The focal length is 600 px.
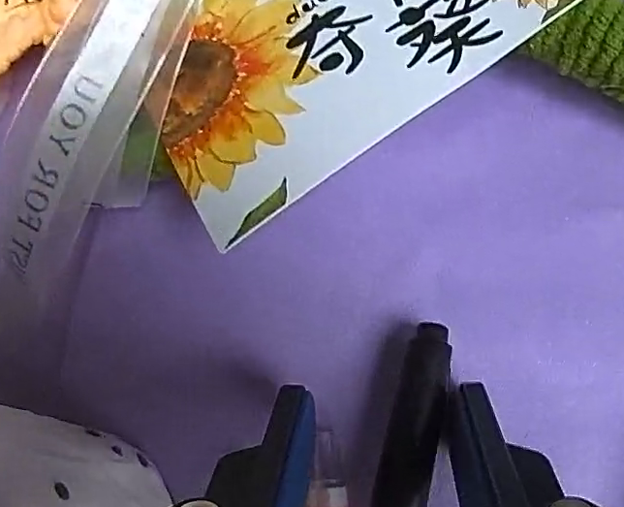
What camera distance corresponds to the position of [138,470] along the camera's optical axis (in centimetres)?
13.6

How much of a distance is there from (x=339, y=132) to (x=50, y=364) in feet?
0.367

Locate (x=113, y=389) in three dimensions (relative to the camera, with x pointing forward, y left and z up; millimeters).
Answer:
(157, 55, -37)

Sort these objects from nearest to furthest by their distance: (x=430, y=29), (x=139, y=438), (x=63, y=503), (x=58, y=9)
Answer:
(x=63, y=503)
(x=430, y=29)
(x=139, y=438)
(x=58, y=9)

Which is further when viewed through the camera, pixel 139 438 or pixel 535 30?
pixel 139 438

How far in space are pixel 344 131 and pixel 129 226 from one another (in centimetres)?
7.8

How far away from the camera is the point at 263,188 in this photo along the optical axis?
13.3cm

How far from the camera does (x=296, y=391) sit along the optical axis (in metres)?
0.117

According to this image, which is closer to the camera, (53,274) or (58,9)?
(53,274)

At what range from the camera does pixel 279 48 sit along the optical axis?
0.139 metres

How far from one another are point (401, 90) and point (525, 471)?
82 mm

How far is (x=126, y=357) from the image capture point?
0.520ft

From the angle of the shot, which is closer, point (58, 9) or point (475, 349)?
point (475, 349)

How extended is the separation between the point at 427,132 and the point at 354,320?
2.02 inches

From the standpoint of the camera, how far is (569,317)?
4.77 inches

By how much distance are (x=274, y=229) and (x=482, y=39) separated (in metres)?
0.070

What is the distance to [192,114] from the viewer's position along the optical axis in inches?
5.63

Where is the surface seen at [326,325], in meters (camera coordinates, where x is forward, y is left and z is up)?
(0.141, -0.003, -0.017)

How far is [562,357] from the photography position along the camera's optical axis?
0.119 meters

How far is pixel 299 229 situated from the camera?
0.152 m

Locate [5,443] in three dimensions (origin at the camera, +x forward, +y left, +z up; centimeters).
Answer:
(10.3, 6.2, -3.7)

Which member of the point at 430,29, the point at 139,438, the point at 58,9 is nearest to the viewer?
the point at 430,29
